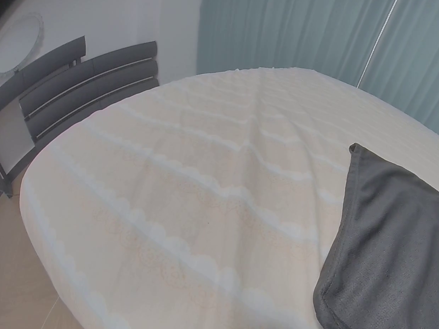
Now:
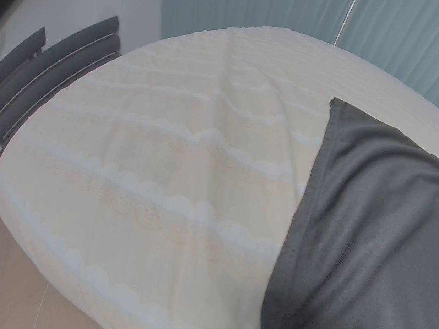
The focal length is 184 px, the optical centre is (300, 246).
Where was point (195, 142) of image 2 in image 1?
[224, 197]
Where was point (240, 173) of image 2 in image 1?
[266, 236]
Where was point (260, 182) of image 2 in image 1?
[285, 247]
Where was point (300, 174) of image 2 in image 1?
[324, 238]
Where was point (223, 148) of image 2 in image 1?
[251, 208]
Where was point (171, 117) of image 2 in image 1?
[201, 167]
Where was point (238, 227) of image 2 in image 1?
[262, 295]
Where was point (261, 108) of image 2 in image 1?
[289, 162]
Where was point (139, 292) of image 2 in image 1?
out of view
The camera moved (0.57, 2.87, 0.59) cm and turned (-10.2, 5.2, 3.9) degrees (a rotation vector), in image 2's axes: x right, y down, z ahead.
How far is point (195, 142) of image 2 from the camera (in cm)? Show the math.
Same point in image 1: (224, 197)
Lens distortion: too large to triangulate
Depth by eye ≈ 15.1 cm
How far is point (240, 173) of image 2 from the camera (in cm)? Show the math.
Same point in image 1: (266, 236)
Lens distortion: too large to triangulate
Depth by eye ≈ 15.0 cm
